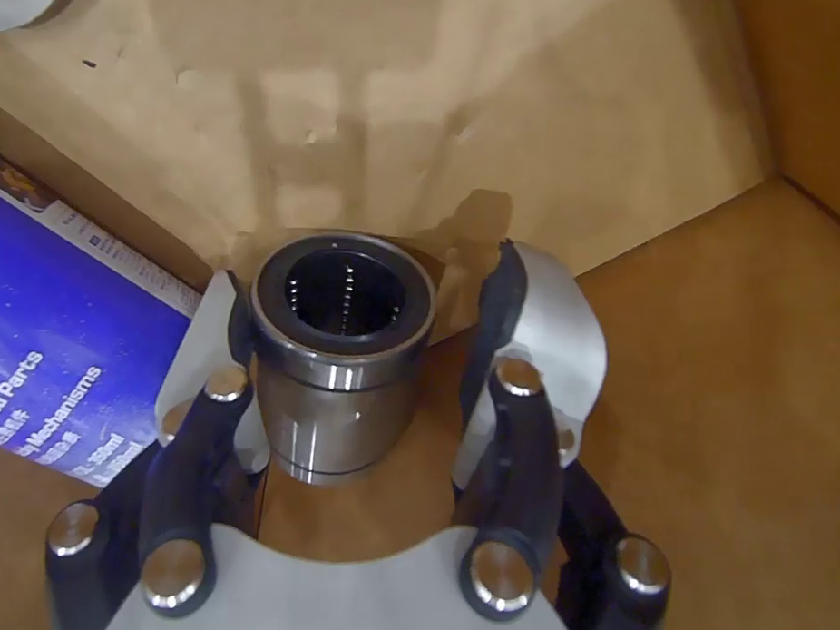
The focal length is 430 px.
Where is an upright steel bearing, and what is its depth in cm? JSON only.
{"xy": [341, 357], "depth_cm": 9.7}
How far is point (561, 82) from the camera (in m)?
0.105
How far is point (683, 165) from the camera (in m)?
0.117
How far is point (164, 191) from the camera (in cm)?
13.0
